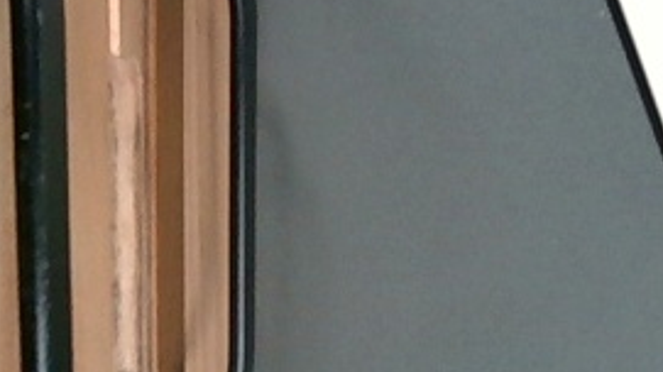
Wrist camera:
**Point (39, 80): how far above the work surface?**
about 0.280 meters

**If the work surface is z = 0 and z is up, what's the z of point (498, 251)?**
about 0.000 meters

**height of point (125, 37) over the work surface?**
about 0.155 meters

